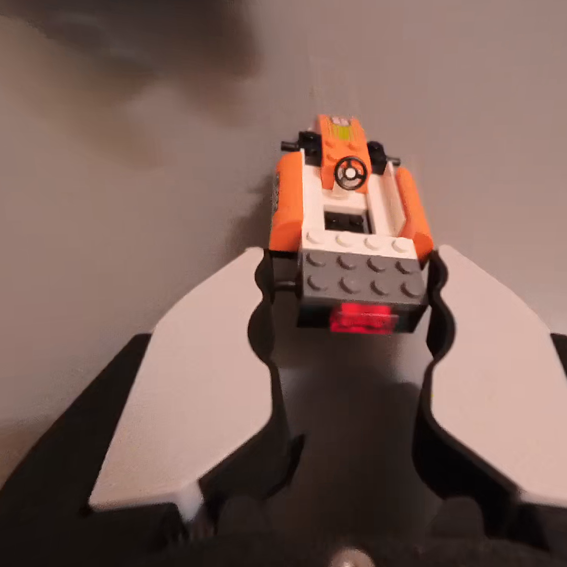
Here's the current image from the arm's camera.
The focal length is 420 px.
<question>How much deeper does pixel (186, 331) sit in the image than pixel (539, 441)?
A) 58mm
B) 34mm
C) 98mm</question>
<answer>B)</answer>
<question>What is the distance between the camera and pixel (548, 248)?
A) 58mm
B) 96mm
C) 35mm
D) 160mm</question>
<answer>D)</answer>
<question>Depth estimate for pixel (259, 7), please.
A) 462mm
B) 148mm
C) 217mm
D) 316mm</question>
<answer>C)</answer>
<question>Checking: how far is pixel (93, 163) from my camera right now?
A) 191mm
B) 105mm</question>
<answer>A)</answer>
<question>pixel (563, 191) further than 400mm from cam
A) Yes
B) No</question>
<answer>B)</answer>
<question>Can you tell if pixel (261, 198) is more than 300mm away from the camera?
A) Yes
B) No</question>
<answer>B)</answer>
